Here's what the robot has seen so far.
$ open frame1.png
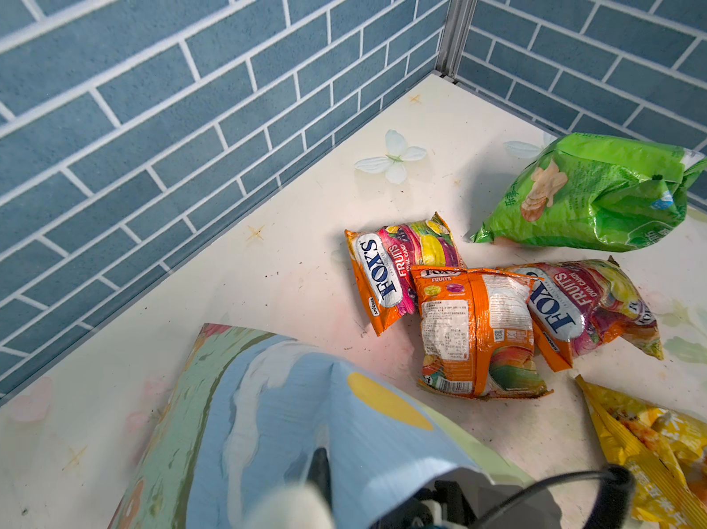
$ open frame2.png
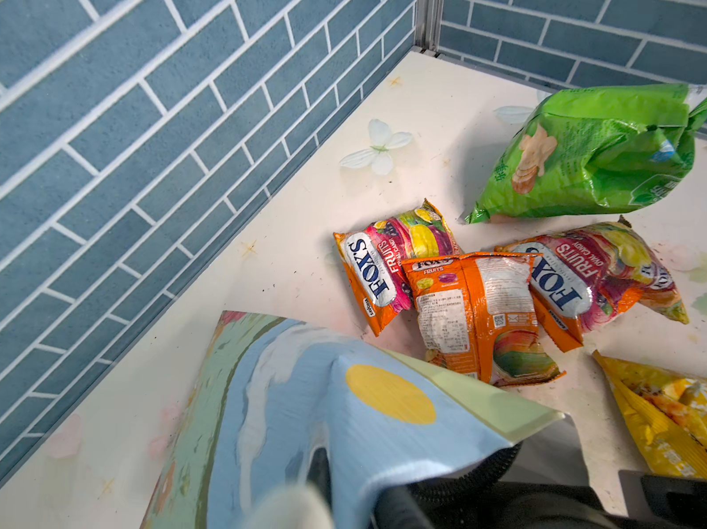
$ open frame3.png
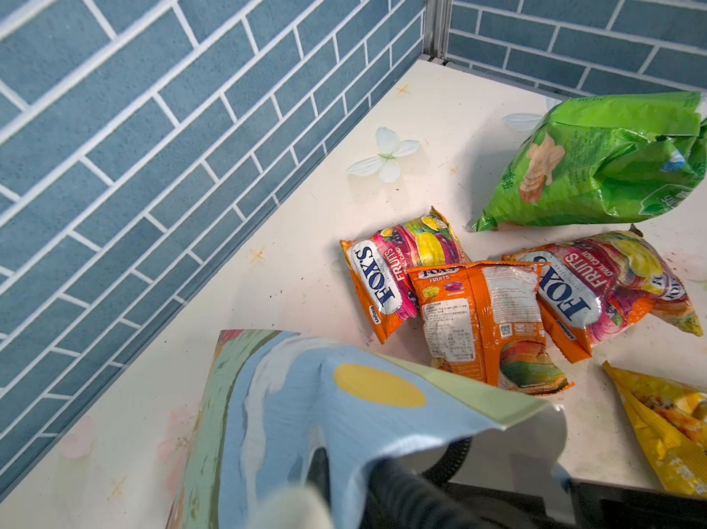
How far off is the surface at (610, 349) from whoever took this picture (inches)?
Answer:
13.0
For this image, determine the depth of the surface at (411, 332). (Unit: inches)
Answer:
14.3
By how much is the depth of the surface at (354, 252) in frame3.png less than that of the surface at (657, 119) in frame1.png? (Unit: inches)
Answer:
4.9
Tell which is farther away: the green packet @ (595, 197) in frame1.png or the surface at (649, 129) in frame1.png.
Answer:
surface at (649, 129) in frame1.png
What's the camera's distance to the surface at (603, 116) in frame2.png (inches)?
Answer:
12.2
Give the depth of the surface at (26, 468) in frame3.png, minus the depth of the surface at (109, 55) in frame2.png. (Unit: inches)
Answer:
4.2
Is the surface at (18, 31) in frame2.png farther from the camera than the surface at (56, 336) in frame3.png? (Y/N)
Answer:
N
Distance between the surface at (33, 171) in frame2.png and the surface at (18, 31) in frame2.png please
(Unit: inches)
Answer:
3.9
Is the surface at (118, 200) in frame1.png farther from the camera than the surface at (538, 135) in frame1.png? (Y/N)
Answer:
N
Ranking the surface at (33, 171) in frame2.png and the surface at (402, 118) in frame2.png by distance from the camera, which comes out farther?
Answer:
surface at (402, 118) in frame2.png
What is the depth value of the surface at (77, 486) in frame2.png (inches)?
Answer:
12.6
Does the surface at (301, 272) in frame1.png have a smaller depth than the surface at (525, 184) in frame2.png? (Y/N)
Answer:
N
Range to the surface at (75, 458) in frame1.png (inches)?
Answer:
11.6
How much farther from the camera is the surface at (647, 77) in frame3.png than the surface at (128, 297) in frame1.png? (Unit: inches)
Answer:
3.2
